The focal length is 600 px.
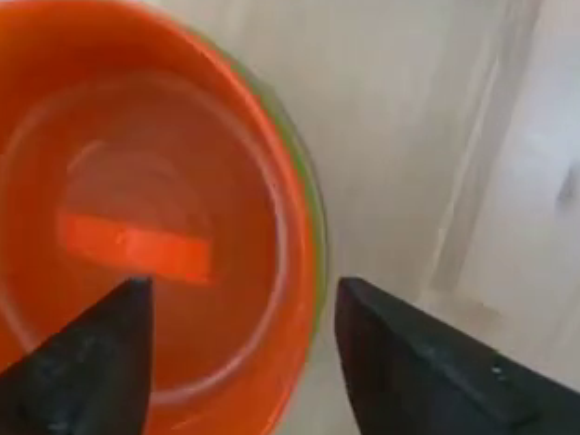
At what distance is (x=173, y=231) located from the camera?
0.545 feet

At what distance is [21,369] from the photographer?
0.066 meters

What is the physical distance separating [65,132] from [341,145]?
8.0 cm

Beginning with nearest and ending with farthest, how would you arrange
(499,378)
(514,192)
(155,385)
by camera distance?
(499,378) < (155,385) < (514,192)

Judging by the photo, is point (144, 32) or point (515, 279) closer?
point (144, 32)

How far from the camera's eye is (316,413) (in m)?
0.199

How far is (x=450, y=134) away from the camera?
177 millimetres

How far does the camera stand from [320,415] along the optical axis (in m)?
0.199

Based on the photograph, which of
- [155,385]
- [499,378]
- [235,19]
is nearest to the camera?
[499,378]

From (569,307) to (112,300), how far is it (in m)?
0.291

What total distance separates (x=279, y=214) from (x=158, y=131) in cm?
4.1

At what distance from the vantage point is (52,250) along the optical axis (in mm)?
171

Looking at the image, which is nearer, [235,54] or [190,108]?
[190,108]

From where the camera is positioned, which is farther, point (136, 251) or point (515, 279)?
point (515, 279)

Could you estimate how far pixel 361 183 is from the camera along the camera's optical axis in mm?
182

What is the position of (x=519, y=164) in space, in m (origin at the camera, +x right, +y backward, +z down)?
(0.112, -0.321, -0.027)

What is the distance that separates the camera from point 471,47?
0.569 ft

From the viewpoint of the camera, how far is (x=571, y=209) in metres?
0.321

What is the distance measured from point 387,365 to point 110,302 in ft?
0.134

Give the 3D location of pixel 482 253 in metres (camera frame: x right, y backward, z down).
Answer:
(0.097, -0.330, 0.018)

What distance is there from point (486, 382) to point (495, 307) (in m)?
0.275

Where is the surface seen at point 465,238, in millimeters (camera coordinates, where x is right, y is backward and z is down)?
(89, -330, 11)

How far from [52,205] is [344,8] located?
0.103 m
